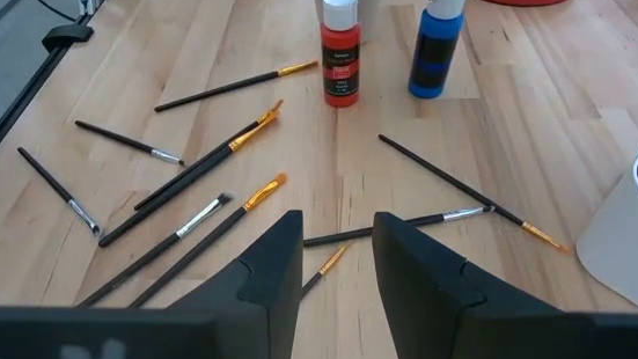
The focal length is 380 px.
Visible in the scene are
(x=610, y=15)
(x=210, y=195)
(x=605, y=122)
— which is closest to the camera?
(x=210, y=195)

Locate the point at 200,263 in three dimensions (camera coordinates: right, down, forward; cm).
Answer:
(-8.5, 6.1, 26.8)

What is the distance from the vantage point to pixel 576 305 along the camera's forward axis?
0.236m

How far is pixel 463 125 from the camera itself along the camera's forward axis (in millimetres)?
336

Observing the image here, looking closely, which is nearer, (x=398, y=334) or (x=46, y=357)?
(x=46, y=357)

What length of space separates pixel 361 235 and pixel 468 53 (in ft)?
0.814

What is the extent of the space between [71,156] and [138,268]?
151 millimetres

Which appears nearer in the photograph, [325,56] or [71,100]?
[325,56]

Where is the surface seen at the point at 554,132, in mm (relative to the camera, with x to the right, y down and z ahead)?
(201, -40, 325)

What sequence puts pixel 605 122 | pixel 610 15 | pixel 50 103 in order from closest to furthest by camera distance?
pixel 605 122 < pixel 50 103 < pixel 610 15

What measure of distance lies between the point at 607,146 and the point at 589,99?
0.058 metres

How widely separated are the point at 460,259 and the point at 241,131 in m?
0.290

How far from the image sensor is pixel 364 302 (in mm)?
244

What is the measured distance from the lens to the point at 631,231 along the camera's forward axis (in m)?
0.207

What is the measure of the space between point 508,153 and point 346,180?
5.37 inches

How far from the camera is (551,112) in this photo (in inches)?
13.39

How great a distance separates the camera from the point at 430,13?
0.307 m

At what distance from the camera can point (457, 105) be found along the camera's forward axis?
13.87 inches

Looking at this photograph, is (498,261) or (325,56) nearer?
(498,261)

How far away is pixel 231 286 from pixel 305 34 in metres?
0.423

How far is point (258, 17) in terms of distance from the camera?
0.471m

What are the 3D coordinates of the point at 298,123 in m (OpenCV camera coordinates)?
(-0.020, -0.052, 0.351)

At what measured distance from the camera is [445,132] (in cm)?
33.3
